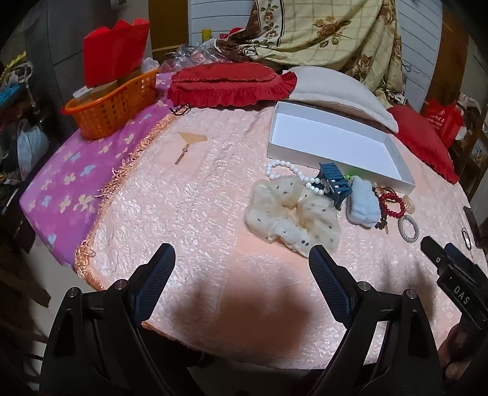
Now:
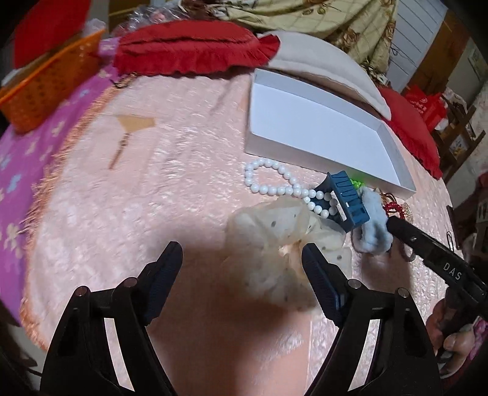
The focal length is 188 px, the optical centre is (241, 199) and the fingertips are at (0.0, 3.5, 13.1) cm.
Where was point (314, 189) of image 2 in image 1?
[314, 177]
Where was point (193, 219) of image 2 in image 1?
[230, 191]
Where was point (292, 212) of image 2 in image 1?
[289, 181]
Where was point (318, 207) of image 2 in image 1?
[316, 188]
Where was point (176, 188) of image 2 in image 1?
[221, 174]
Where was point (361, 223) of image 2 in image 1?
[345, 194]
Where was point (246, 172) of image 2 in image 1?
[266, 168]
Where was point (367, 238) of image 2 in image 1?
[354, 208]
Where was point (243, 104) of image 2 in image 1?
[267, 127]
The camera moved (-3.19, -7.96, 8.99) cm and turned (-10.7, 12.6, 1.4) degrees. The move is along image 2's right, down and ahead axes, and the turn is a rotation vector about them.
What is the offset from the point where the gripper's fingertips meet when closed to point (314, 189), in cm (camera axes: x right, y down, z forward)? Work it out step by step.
In image 1: (314, 177)
Lens distortion: small
With the camera's turn undone = (314, 177) rotated by (10.7, -12.6, -1.4) degrees = (270, 141)
Shift in y = 141 - 189 = -48 px
Pixels from centre = 141 - 199 = -58 px
Depth = (focal length × move down - pixels from centre × move ahead) / shift = (188 × (-7.96) - (-58) × 8.99) / (-48) = (-1496.48 - (-521.42)) / (-48) = -975.06 / (-48) = 20.3 cm
Right of the camera ≈ 8.4 cm
Down from the camera ≈ -1.1 cm
Offset = (right, down, depth) - fingertips = (8.4, -1.1, 20.3) - (0.0, 3.5, 13.1) = (8.4, -4.6, 7.2) cm
Between the fingers? no
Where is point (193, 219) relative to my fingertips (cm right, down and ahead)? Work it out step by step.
In image 1: (230, 191)
Lens distortion: small
With the camera's turn undone = (230, 191) rotated by (10.7, -12.6, -1.4) degrees = (186, 155)
Shift in y = 155 - 219 = -64 px
Pixels from centre = 155 - 199 = -44 px
Depth = (focal length × move down - pixels from centre × move ahead) / shift = (188 × (-7.96) - (-44) × 8.99) / (-64) = (-1496.48 - (-395.56)) / (-64) = -1100.92 / (-64) = 17.2 cm
Right of the camera = (x - centre x) × depth / focal length = (193 - 241) × 17.2 / 188 = -4.4 cm
Down from the camera = (y - centre y) × depth / focal length = (219 - 199) × 17.2 / 188 = 1.8 cm
Offset = (right, down, depth) - fingertips = (-4.4, 1.8, 17.2) - (0.0, 3.5, 13.1) = (-4.4, -1.7, 4.1) cm
Between the fingers? no
